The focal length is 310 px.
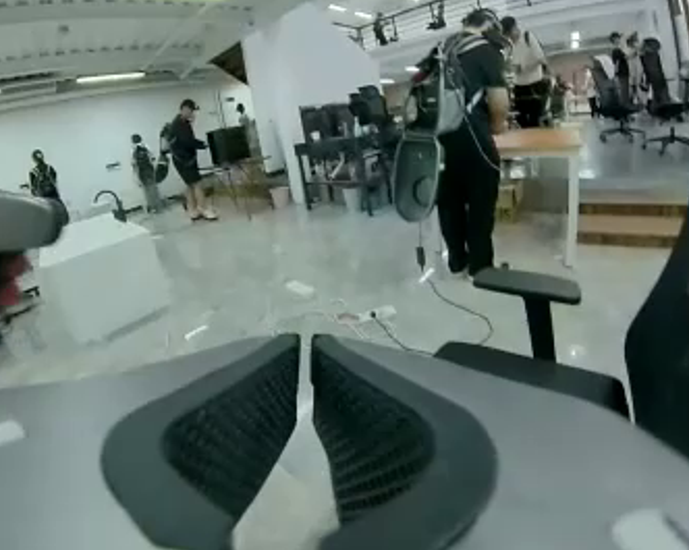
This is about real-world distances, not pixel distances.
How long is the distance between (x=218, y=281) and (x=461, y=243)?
1795 millimetres

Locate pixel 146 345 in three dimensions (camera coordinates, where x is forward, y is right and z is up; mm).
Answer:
(1734, -1163, -480)

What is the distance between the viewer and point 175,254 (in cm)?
309.0

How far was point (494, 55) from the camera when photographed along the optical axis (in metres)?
1.194

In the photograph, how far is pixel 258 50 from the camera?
3.763 m

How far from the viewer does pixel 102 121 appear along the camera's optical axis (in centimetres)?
425.1

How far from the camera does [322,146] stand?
324.7 cm

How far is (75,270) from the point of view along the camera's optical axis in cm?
158.8

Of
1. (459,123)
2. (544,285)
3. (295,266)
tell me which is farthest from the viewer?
(295,266)

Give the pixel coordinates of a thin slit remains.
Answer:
(306,372)

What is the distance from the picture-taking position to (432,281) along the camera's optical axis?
6.511ft

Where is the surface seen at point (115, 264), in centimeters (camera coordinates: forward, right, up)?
(177.7, -147.9, -0.9)

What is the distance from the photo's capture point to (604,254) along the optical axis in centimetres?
178.3

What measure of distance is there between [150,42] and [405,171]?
15.846ft

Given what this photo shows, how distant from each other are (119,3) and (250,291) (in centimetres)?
343.5

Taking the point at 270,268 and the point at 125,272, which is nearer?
the point at 125,272

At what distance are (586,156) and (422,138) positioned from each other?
2.785 m

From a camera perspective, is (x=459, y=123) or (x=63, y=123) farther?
(x=63, y=123)
